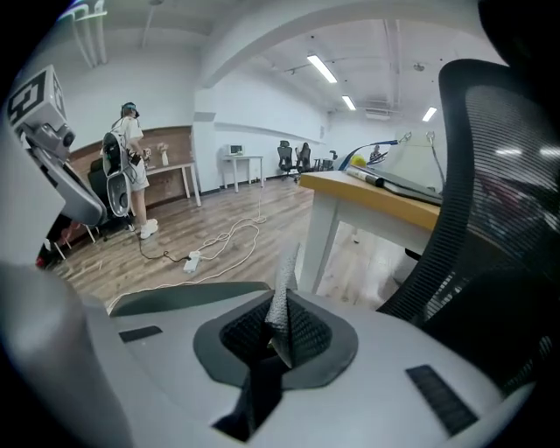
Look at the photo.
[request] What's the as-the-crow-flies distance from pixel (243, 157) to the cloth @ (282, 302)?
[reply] Roughly 290.6 centimetres in a straight line.
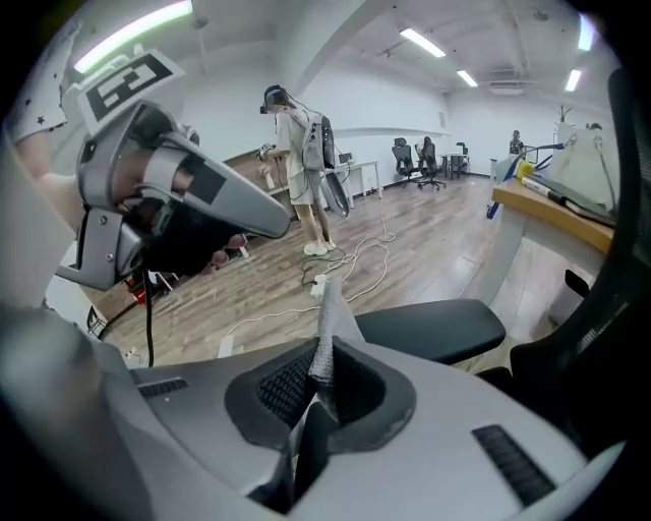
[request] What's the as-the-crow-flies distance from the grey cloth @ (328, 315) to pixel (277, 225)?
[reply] Roughly 7.8 centimetres in a straight line.
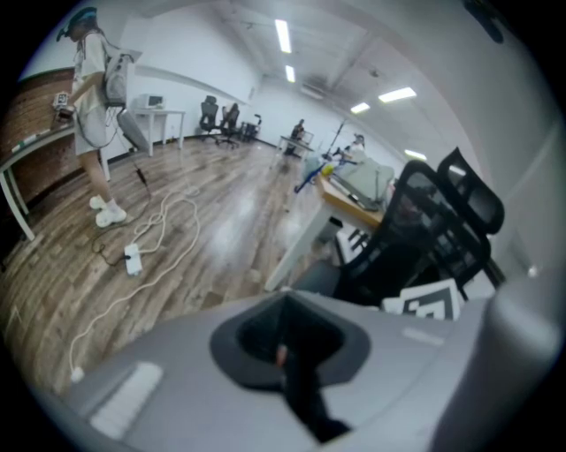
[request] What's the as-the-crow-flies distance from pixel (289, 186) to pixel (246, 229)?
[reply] Roughly 153.9 centimetres in a straight line.
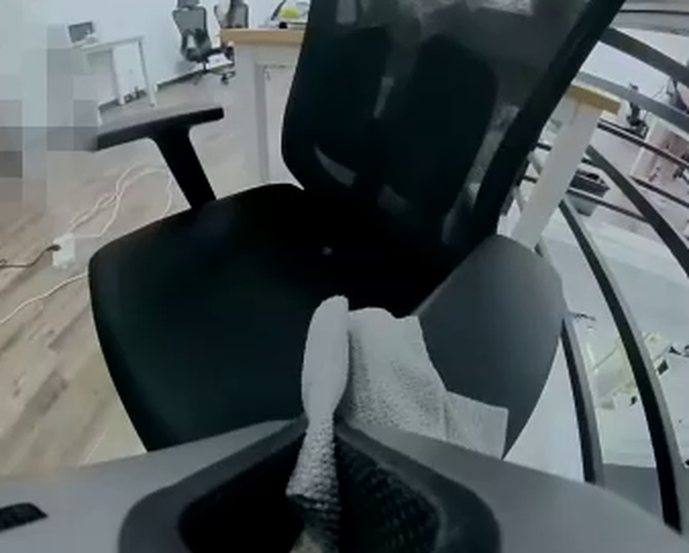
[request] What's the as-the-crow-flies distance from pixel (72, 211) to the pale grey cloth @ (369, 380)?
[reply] Roughly 185.1 centimetres in a straight line.
